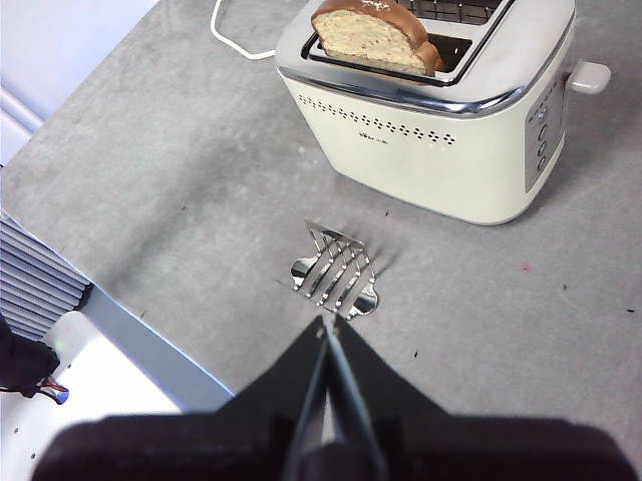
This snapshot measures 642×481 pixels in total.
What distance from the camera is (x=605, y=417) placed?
0.354m

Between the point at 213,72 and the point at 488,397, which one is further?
the point at 213,72

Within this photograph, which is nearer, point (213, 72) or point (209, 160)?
point (209, 160)

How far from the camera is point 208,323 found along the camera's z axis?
1.730 ft

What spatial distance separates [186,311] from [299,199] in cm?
19.4

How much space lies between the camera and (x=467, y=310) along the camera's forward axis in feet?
1.416

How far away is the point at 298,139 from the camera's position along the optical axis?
2.045ft

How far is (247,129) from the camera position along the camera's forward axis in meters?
0.669

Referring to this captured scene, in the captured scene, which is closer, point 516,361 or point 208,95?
point 516,361

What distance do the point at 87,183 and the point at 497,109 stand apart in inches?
25.89

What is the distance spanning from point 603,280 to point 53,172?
0.829 meters

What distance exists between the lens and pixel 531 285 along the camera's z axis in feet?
1.386

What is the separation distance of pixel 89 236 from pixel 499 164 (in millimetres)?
581

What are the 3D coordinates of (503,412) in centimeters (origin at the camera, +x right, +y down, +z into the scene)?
(14.6, 14.5, 38.1)

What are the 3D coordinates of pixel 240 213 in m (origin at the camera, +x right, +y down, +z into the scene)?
(-0.116, -0.033, 0.593)

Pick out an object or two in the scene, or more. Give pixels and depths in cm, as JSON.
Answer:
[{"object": "button", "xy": [591, 76], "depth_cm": 34.9}, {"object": "bread", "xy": [374, 34], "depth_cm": 35.1}, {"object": "toaster", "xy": [441, 121], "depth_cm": 33.9}, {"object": "rack", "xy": [336, 269], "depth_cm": 50.3}]

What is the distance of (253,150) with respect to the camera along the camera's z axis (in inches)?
25.30

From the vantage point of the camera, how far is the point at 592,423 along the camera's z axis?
355 mm
